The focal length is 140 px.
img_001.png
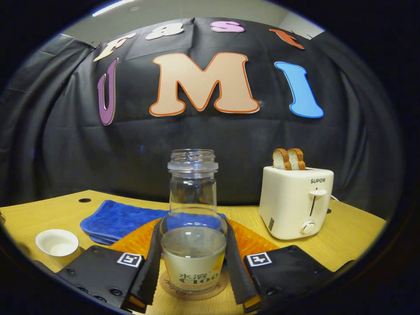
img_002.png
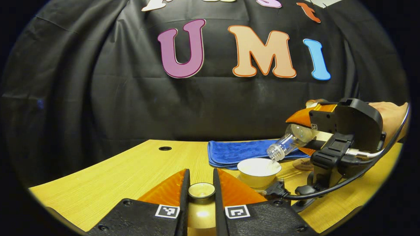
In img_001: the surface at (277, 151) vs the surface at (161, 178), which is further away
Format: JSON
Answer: {"answer": "surface at (161, 178)"}
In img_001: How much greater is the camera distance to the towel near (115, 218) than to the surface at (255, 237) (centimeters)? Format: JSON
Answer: {"answer_cm": 15.4}
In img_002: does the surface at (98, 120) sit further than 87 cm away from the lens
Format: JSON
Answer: {"answer": false}
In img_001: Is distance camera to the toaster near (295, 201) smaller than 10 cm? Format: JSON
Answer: {"answer": false}
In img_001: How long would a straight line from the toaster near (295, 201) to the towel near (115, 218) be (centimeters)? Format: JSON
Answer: {"answer_cm": 39.0}
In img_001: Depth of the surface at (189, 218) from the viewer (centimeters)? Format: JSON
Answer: {"answer_cm": 9.9}
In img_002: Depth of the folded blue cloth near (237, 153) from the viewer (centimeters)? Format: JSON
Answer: {"answer_cm": 41.1}
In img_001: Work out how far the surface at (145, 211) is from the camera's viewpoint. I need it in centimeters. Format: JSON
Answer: {"answer_cm": 31.3}
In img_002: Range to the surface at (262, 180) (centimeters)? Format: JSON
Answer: {"answer_cm": 20.8}
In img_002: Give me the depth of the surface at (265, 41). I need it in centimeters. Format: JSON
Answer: {"answer_cm": 54.9}
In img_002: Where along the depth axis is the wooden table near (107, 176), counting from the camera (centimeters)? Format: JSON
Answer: {"answer_cm": 23.3}
